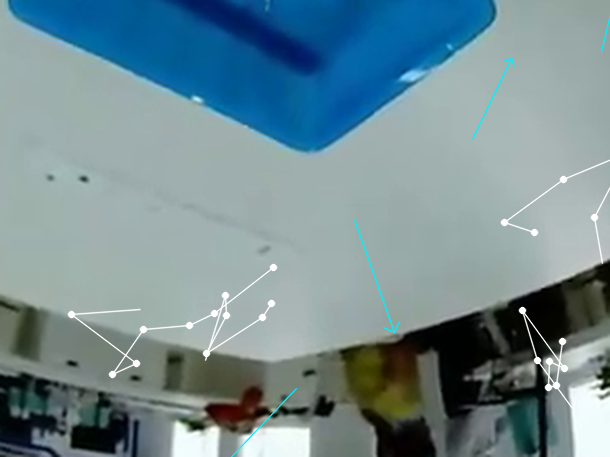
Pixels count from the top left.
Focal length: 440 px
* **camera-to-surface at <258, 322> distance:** 74.9 centimeters
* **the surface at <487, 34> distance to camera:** 21.9 centimeters
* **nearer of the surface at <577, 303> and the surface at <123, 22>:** the surface at <123, 22>
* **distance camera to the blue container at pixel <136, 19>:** 17.2 centimeters
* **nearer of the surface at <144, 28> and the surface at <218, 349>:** the surface at <144, 28>
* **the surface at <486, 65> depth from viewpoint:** 24.1 centimeters
